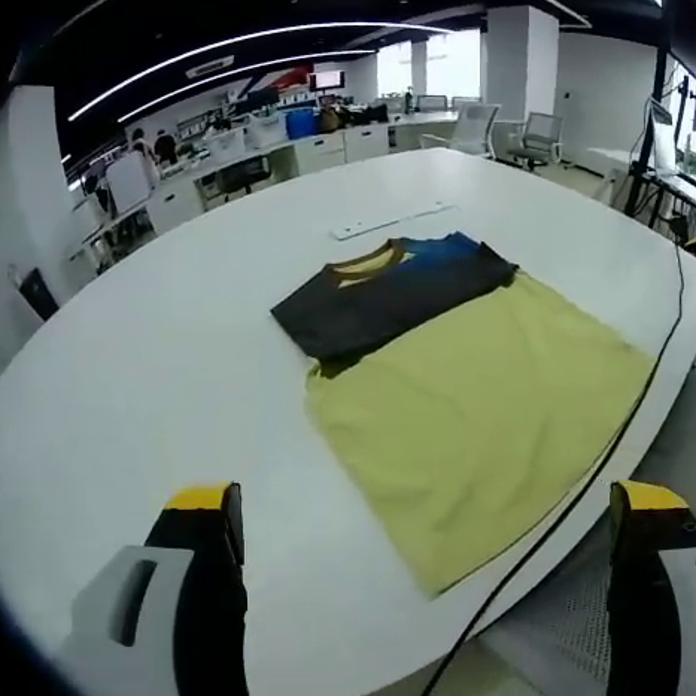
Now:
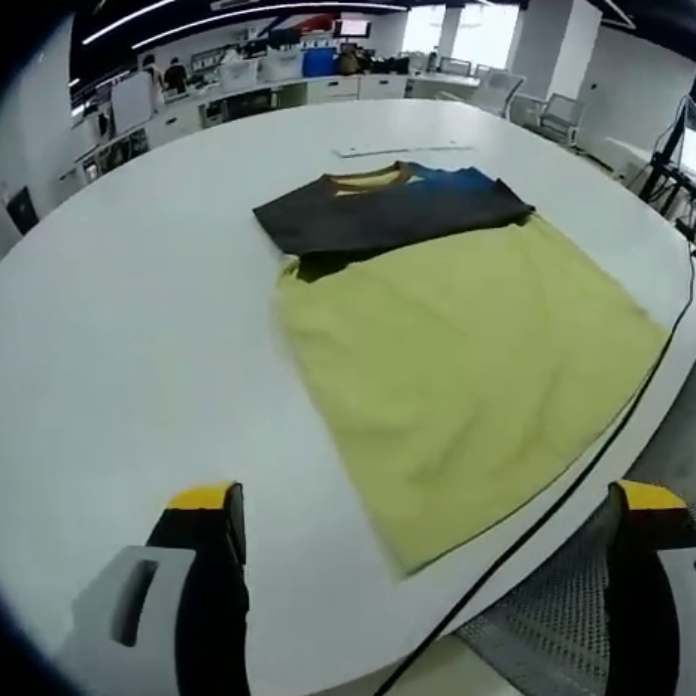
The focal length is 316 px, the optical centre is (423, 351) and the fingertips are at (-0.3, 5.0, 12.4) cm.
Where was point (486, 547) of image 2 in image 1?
[500, 566]
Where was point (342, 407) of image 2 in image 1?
[373, 481]
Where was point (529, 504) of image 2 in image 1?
[530, 532]
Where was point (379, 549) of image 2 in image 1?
[413, 578]
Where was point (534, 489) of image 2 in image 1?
[533, 521]
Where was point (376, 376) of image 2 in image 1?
[396, 454]
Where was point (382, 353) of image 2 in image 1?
[399, 434]
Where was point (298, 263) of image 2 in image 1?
[319, 365]
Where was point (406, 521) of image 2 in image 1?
[431, 556]
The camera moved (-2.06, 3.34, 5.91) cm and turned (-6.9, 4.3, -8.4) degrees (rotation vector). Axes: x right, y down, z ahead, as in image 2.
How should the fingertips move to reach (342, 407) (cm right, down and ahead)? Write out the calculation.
In image 1: (373, 481)
Lens distortion: too large to triangulate
Depth by eye ~ 19.4 cm
Right of the camera ~ -5.2 cm
Down from the camera ~ 3.6 cm
Offset = (right, down, depth) - fingertips = (-5.2, 3.6, 19.4) - (-0.3, 5.0, 12.4) = (-4.9, -1.4, 7.0) cm
Would closing now pinch that exact spot? no
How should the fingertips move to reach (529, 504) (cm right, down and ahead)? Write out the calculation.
In image 1: (530, 532)
Lens distortion: large, but it mostly cancels out here
With the camera's turn undone = (530, 532) rotated by (6.9, -4.3, 8.4) degrees = (476, 493)
Parallax in x = 476 - 529 = -53 px
Pixels from centre = 476 - 423 = 53 px
Depth = (focal length * move right - pixels from centre * move ahead) / parallax = (316 * (-2.06) - 53 * 5.91) / (-53) = (-650.96 - 313.23) / (-53) = -964.19 / (-53) = 18.2 cm
Right of the camera ~ 7.0 cm
Down from the camera ~ 10.1 cm
Offset = (right, down, depth) - fingertips = (7.0, 10.1, 18.2) - (-0.3, 5.0, 12.4) = (7.3, 5.1, 5.8) cm
Would closing now pinch that exact spot? no
